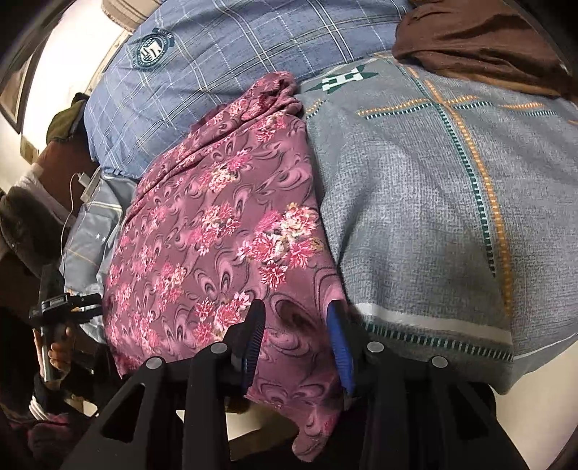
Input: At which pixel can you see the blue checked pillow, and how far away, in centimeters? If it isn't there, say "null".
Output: [224, 69], 34.6 centimeters
